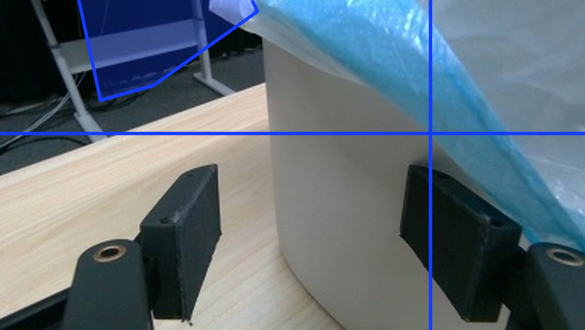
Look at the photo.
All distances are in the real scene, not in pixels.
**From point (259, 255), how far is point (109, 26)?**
1.969 m

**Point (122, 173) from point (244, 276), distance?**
0.171 m

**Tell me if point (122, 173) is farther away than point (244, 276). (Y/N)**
Y

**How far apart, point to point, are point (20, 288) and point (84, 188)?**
0.100 m

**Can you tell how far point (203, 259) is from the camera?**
0.087 m

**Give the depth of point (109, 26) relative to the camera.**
1.744 m

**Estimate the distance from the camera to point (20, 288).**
0.209 m

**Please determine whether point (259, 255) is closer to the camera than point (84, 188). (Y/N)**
Y

